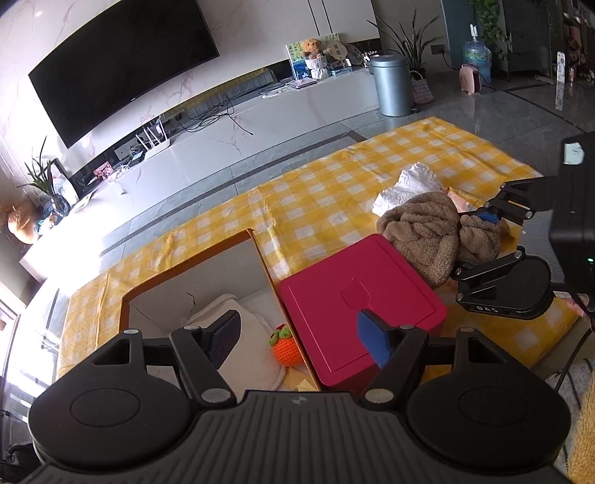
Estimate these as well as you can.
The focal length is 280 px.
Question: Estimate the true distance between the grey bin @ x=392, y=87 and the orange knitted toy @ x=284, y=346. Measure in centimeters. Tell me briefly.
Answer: ~168.2 cm

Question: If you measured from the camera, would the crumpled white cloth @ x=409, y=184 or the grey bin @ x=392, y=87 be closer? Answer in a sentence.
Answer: The crumpled white cloth is closest.

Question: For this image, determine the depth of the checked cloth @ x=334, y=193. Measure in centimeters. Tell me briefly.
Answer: Looks like 52.0 cm.

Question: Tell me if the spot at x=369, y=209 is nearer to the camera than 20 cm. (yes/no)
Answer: no

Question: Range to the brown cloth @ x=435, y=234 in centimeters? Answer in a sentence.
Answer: I'd say 23.9 cm.

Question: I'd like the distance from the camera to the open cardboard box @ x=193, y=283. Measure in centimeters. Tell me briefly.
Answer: Around 35.7 cm.

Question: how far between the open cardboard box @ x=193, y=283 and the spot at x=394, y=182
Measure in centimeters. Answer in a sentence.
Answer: The distance is about 38.7 cm.

